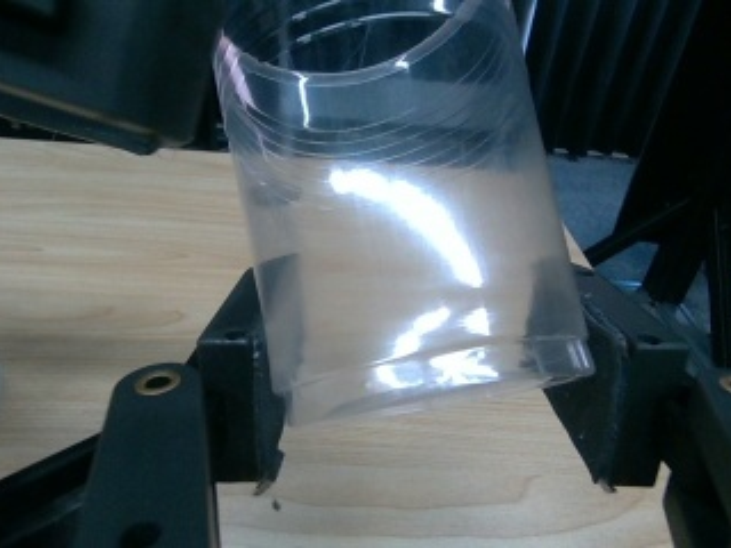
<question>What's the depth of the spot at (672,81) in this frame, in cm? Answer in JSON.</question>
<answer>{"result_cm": 109.5}</answer>
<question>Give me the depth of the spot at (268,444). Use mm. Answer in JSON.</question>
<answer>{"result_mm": 79}</answer>
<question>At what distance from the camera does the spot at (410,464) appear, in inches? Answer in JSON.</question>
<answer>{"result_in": 8.7}</answer>
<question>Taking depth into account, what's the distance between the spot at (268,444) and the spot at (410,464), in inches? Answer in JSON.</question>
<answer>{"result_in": 6.2}</answer>
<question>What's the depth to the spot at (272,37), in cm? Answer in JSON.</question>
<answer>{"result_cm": 7.9}</answer>
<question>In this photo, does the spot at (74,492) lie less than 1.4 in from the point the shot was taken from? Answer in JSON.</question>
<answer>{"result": false}</answer>
